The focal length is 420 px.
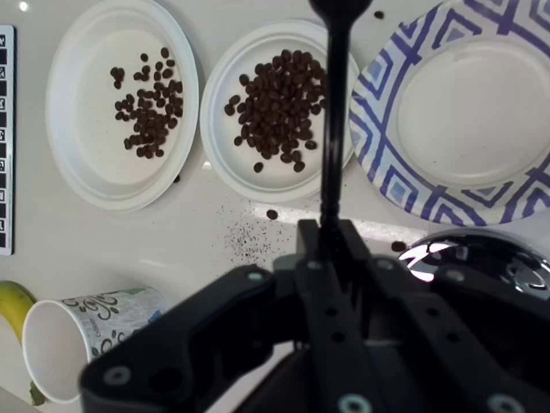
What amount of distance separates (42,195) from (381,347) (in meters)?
0.511

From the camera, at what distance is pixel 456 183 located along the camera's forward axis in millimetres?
301

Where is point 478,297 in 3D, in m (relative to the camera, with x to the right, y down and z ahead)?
(0.053, 0.024, 0.114)

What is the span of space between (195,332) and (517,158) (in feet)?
0.874

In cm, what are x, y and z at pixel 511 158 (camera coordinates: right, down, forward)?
(15.5, -3.1, 28.8)

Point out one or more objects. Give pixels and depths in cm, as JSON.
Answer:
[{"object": "ladle", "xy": [334, 131], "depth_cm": 14.5}, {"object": "bowl", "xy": [482, 114], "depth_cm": 29.4}]

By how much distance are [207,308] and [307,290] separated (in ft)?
0.088

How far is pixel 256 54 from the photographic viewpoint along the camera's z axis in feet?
1.189

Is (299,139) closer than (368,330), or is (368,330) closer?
(368,330)

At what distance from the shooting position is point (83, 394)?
0.075m

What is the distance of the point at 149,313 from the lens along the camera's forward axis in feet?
1.305

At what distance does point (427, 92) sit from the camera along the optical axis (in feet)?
1.008

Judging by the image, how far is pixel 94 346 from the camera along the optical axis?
1.077ft

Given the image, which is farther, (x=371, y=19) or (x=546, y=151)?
(x=371, y=19)

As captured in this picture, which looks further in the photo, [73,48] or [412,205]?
[73,48]

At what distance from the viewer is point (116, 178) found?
1.459 ft

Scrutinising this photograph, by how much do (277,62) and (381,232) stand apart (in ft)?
0.535

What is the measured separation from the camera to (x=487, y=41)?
288 millimetres
